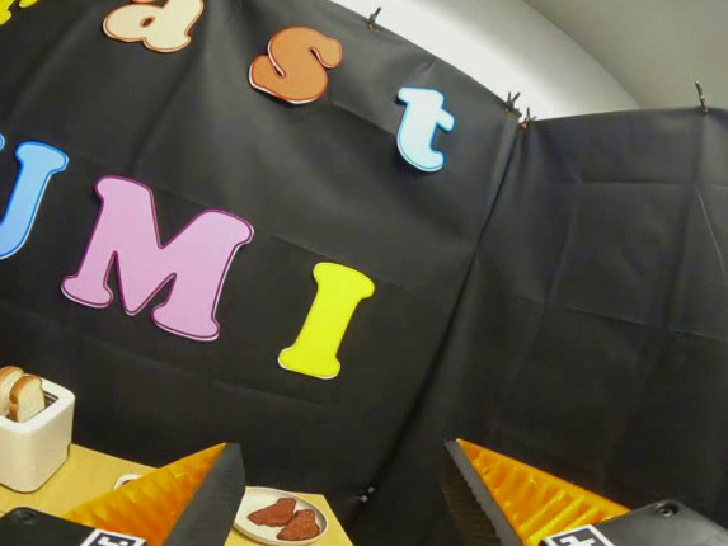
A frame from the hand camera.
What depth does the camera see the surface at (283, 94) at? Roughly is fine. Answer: ~894mm
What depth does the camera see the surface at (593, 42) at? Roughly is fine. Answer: ~1727mm
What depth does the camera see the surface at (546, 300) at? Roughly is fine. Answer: ~917mm
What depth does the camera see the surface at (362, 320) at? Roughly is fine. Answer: ~985mm
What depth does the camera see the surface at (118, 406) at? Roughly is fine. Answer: ~724mm
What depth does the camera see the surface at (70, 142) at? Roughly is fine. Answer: ~651mm
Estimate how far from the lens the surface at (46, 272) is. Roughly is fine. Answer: ~650mm
